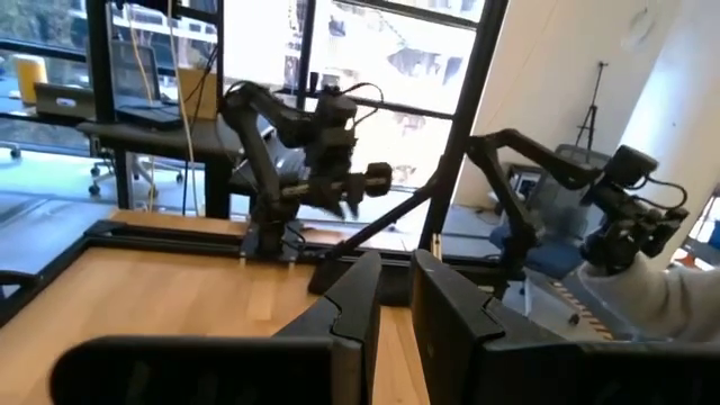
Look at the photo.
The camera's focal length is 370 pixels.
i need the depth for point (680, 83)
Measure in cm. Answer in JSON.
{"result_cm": 281}
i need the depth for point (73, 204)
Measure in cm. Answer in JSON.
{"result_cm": 246}
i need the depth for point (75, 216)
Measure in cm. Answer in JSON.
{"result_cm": 234}
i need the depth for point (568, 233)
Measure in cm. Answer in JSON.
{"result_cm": 235}
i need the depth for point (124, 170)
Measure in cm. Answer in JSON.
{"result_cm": 210}
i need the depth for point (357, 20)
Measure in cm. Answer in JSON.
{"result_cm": 321}
